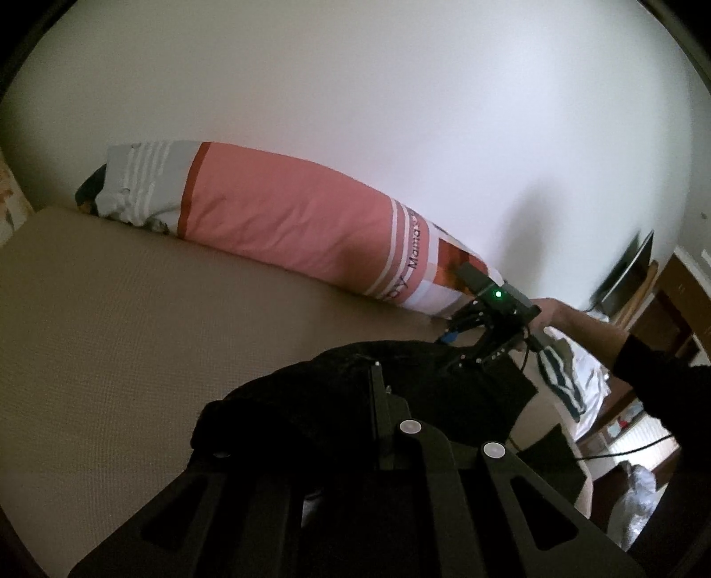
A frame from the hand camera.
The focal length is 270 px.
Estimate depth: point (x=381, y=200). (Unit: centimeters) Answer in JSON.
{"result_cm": 39.8}
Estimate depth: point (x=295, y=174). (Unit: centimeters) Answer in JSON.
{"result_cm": 32.8}
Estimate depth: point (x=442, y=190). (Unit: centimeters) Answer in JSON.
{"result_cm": 45.9}
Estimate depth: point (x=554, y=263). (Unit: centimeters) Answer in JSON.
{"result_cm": 75.1}
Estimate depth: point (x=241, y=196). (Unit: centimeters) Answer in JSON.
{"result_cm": 29.7}
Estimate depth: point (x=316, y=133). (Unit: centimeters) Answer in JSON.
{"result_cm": 33.4}
